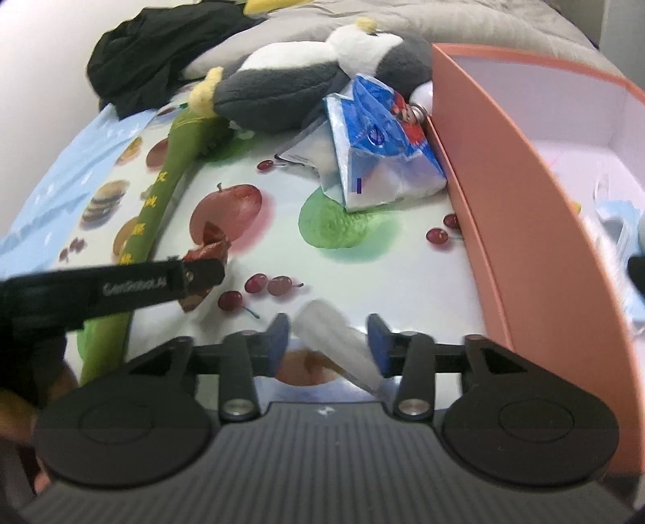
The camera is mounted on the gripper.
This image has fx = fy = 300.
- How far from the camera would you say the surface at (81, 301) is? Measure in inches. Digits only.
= 3.1
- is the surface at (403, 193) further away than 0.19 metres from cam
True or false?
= true
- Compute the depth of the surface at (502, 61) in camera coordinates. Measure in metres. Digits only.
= 0.229
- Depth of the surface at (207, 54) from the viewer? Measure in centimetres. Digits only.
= 56.8
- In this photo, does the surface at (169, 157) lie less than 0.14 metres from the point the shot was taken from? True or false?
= false
